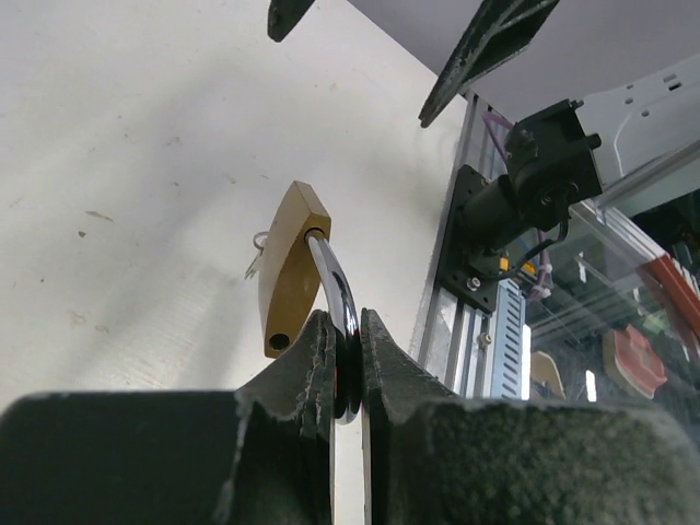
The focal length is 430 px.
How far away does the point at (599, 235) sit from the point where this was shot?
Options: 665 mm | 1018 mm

665 mm

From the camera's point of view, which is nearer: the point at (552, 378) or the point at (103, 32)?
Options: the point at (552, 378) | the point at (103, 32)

the point at (103, 32)

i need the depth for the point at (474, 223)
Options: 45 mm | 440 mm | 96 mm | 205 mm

440 mm

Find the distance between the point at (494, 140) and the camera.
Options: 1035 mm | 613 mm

613 mm

